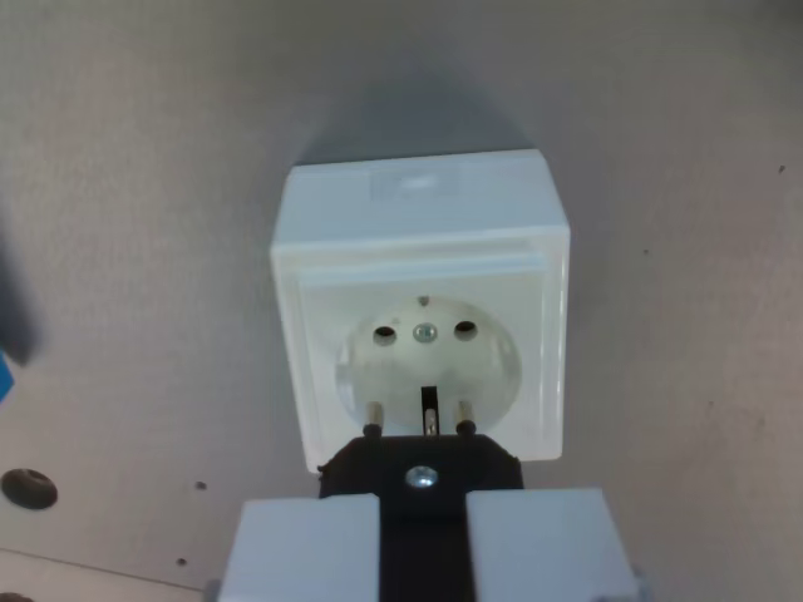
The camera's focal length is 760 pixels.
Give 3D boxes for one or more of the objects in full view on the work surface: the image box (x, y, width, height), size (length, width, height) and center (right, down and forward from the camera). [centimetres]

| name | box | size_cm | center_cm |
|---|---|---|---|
| white power socket | [271, 150, 299, 322] | [6.0, 5.8, 5.0] | [0.5, 0.0, 18.3] |

